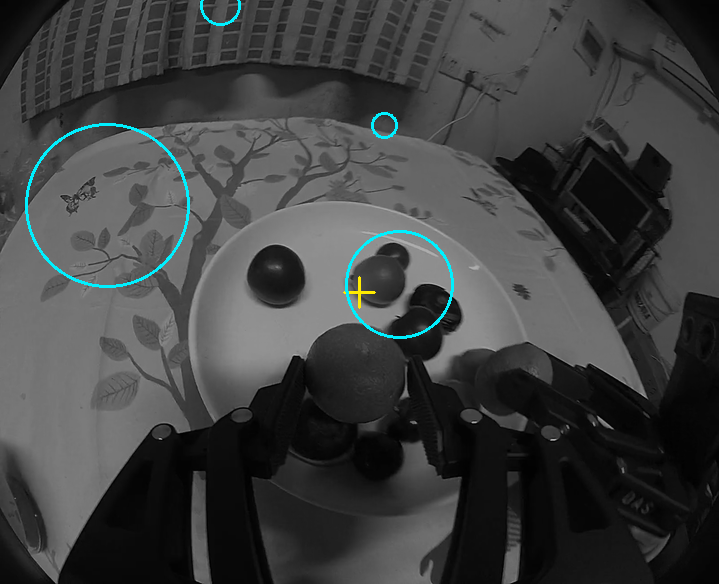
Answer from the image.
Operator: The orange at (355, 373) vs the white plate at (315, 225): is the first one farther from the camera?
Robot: No
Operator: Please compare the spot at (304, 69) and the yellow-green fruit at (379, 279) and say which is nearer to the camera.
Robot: The yellow-green fruit at (379, 279)
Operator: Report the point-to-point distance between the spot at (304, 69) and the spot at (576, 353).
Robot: 0.958 metres
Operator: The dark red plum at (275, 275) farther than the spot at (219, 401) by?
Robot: 0.053 metres
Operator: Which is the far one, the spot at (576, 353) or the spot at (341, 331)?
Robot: The spot at (576, 353)
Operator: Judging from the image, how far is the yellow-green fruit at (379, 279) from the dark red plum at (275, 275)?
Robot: 0.073 metres
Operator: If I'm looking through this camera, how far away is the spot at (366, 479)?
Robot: 0.128 metres
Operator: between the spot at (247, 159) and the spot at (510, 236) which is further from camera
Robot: The spot at (510, 236)
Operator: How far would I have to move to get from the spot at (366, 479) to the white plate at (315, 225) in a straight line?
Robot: 0.205 metres
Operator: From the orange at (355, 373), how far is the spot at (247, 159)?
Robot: 0.319 metres
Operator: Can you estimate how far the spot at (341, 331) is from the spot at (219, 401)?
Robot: 0.076 metres
